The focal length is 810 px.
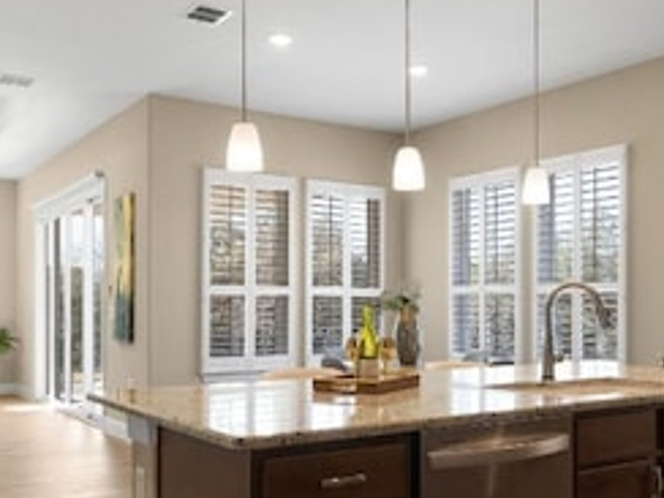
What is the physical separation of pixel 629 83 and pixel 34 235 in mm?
7754

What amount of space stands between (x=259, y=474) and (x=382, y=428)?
33 centimetres

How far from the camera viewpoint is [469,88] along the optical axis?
649cm

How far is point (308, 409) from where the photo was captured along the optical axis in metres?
2.26

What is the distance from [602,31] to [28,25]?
3589 mm

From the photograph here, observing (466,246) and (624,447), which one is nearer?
(624,447)

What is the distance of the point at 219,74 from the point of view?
6.15 meters

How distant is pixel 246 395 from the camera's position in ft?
8.65

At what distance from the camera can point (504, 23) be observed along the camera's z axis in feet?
16.5

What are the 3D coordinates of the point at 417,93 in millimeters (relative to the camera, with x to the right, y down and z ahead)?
(710, -1246, 6641)

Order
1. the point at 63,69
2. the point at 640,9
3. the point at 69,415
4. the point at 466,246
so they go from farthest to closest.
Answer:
1. the point at 69,415
2. the point at 466,246
3. the point at 63,69
4. the point at 640,9

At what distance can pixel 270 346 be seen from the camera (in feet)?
23.5

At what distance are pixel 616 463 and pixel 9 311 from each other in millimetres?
10378

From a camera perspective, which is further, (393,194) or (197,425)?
(393,194)

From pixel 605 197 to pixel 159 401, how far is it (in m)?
4.44

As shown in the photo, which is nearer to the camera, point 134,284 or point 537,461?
point 537,461

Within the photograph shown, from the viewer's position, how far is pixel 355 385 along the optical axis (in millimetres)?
2585

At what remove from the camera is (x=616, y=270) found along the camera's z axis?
5.79 meters

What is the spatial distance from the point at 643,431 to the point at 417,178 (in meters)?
1.51

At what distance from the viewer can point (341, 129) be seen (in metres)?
7.68

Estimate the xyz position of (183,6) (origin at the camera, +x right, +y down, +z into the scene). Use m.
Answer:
(-0.85, -1.39, 4.81)

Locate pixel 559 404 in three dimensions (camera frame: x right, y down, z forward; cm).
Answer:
(68, 47, 237)

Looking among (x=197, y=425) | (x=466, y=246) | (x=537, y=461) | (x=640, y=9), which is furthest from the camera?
(x=466, y=246)
